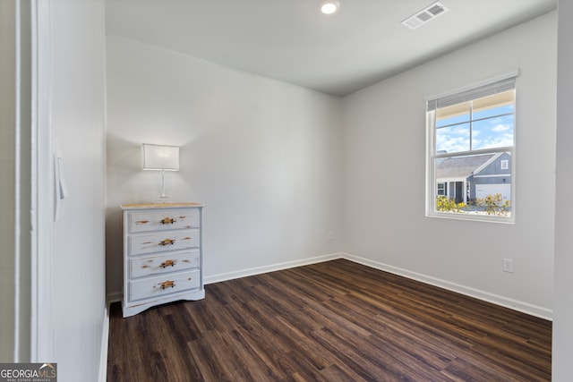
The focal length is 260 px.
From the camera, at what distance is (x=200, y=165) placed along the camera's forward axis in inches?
122

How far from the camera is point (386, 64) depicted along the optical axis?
3.22m

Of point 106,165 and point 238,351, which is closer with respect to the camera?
point 238,351

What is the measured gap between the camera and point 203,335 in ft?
6.63

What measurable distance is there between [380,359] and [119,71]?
3410 mm

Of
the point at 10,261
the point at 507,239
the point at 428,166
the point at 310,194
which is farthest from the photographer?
the point at 310,194

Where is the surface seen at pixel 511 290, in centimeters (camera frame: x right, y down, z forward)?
(212, 93, 247)

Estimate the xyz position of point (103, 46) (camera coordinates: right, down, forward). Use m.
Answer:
(-1.48, -1.17, 2.12)

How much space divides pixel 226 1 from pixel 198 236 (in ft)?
6.96

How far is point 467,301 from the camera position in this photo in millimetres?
2639

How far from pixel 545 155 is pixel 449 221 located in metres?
1.03

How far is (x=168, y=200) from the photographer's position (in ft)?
9.55

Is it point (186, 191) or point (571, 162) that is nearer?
point (571, 162)

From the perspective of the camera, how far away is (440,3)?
2150 mm

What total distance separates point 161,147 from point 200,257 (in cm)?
118

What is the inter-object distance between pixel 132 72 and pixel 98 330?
2.45 meters

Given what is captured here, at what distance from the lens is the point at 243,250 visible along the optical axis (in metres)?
3.40

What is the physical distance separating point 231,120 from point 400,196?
2407 millimetres

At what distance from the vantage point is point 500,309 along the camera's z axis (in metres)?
2.44

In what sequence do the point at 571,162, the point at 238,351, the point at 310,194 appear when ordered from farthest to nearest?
the point at 310,194
the point at 238,351
the point at 571,162

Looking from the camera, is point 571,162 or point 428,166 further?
point 428,166

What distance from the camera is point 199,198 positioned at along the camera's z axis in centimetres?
310

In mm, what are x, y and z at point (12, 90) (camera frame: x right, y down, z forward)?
(-263, -96, 252)
